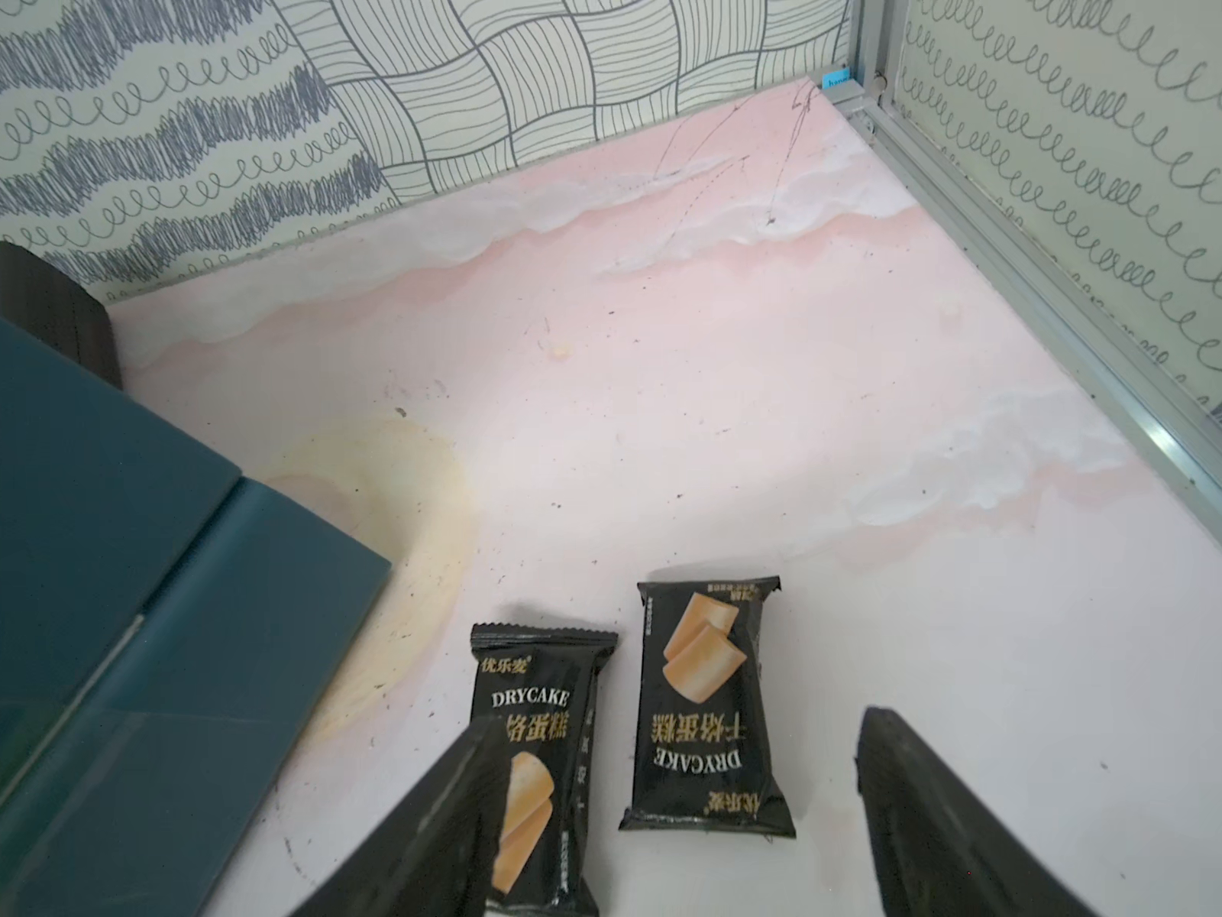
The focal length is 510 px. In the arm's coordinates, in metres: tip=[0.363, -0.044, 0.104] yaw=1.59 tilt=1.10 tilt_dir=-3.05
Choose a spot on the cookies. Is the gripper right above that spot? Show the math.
Cookies: at (702, 708)
Spot straight below the gripper: (716, 785)
Offset right in the picture ≈ -0.004 m
Offset up in the picture ≈ 0.020 m
Picture right, in the arm's axes = (cos(yaw), sin(yaw)) = (cos(1.59), sin(1.59)) = (-0.019, 1.000)
Picture up, in the arm's axes = (-sin(yaw), cos(yaw)) = (-1.000, -0.019)
Move = offset right × picture right + offset up × picture up = -0.004 × (-0.019, 1.000) + 0.020 × (-1.000, -0.019) = (-0.020, -0.004) m
Target = tip + move = (0.363, -0.044) + (-0.020, -0.004) = (0.343, -0.048) m
Length of the move = √((-0.020)² + (-0.004)²) = 0.02040 m
Lined up (within 0.02 m)? 0.02040 ≥ 0.02, so no
